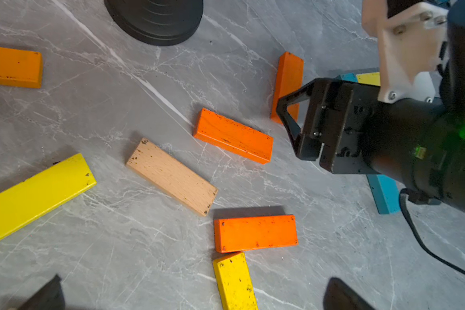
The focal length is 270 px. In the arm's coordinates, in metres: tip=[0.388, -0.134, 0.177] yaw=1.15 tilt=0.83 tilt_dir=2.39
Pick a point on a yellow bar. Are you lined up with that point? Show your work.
Yellow bar: at (41, 193)
Where the gripper would land, going straight down: (136, 257)
Error right in the image ≈ -0.081 m
Error up in the image ≈ 0.048 m
Image right, in the arm's axes = (cos(yaw), sin(yaw)) = (cos(1.15), sin(1.15)) = (0.408, 0.913)
Image up, in the arm's axes = (-sin(yaw), cos(yaw)) = (-0.913, 0.408)
Move = error right × image right + error up × image up = -0.081 × (0.408, 0.913) + 0.048 × (-0.913, 0.408) = (-0.077, -0.054) m
Goal = tip + move = (0.388, -0.134) + (-0.077, -0.054) = (0.311, -0.188) m
Distance to move = √((-0.077)² + (-0.054)²) = 0.094 m
Lined up (within 0.02 m)? 0.094 ≥ 0.02, so no
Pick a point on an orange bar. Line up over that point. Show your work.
Orange bar: at (267, 231)
Where the gripper would land, going straight down: (136, 257)
Error right in the image ≈ 0.128 m
Error up in the image ≈ 0.019 m
Image right, in the arm's axes = (cos(yaw), sin(yaw)) = (cos(1.15), sin(1.15)) = (0.408, 0.913)
Image up, in the arm's axes = (-sin(yaw), cos(yaw)) = (-0.913, 0.408)
Move = error right × image right + error up × image up = 0.128 × (0.408, 0.913) + 0.019 × (-0.913, 0.408) = (0.035, 0.125) m
Goal = tip + move = (0.388, -0.134) + (0.035, 0.125) = (0.423, -0.009) m
Distance to move = √(0.035² + 0.125²) = 0.130 m
Already lined up (within 0.02 m)? 0.130 ≥ 0.02, so no
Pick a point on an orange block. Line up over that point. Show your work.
Orange block: at (219, 130)
Where the gripper would land, going straight down: (136, 257)
Error right in the image ≈ 0.077 m
Error up in the image ≈ 0.115 m
Image right, in the arm's axes = (cos(yaw), sin(yaw)) = (cos(1.15), sin(1.15)) = (0.408, 0.913)
Image up, in the arm's axes = (-sin(yaw), cos(yaw)) = (-0.913, 0.408)
Move = error right × image right + error up × image up = 0.077 × (0.408, 0.913) + 0.115 × (-0.913, 0.408) = (-0.074, 0.117) m
Goal = tip + move = (0.388, -0.134) + (-0.074, 0.117) = (0.314, -0.017) m
Distance to move = √((-0.074)² + 0.117²) = 0.138 m
Already lined up (within 0.02 m)? 0.138 ≥ 0.02, so no
